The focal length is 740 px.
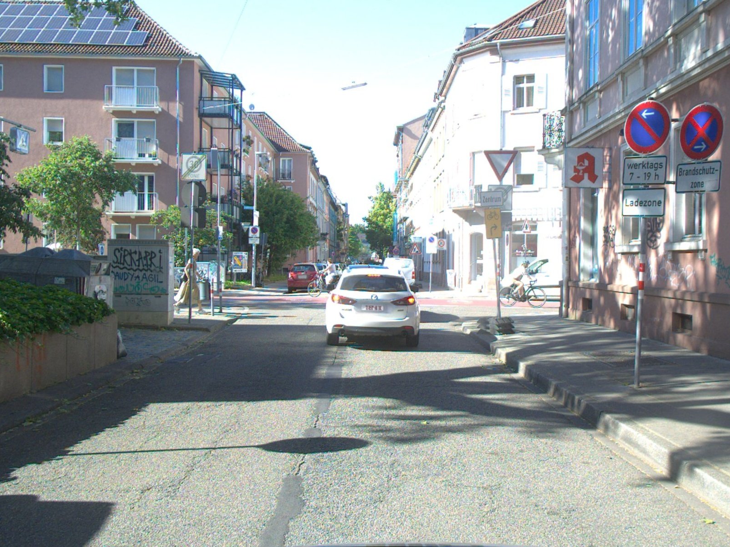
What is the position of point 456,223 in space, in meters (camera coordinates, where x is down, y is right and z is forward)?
(-2.74, 5.30, 42.23)

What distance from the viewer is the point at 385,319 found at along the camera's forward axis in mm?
13565

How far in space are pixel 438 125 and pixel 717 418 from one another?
158 feet

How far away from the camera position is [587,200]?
697 inches

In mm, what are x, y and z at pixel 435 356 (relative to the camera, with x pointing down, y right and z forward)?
(1395, 1235, 12956)

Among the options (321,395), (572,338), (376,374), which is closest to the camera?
(321,395)

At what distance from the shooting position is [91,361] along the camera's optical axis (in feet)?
34.6

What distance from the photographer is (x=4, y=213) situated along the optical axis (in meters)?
22.8

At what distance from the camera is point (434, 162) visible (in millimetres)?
57141

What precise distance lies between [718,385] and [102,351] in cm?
836

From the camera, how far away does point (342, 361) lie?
12.0 metres

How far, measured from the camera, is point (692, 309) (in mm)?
11623

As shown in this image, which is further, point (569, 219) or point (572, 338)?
point (569, 219)

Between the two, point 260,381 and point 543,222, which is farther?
point 543,222

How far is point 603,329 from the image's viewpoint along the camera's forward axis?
1497 cm

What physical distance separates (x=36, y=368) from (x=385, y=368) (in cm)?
486

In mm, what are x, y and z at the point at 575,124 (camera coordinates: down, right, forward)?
(-3641, 5369, 18646)

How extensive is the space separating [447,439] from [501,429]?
0.75 meters

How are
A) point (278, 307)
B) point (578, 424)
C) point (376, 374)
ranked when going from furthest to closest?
1. point (278, 307)
2. point (376, 374)
3. point (578, 424)

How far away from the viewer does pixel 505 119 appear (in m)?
37.1

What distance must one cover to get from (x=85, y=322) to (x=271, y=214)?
41.5m

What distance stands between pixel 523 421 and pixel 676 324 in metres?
5.85

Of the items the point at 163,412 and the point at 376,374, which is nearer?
the point at 163,412
